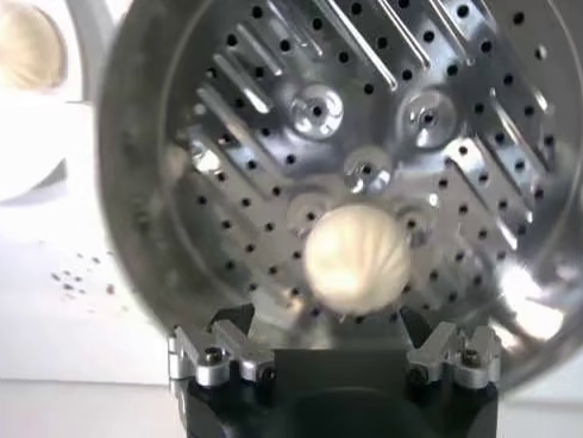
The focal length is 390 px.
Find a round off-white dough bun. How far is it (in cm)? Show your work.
Position in the image: (357, 255)
Opposite edges: (340, 209), (374, 309)
Apparent size = √((374 − 340)² + (309 − 209)²) = 106 px
Real size ≈ 7.0 cm
Depth = focal length × real size / apparent size = 390 × 7.0 / 106 = 25.8 cm
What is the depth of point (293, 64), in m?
0.242
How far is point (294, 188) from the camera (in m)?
0.273
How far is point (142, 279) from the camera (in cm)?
22.8
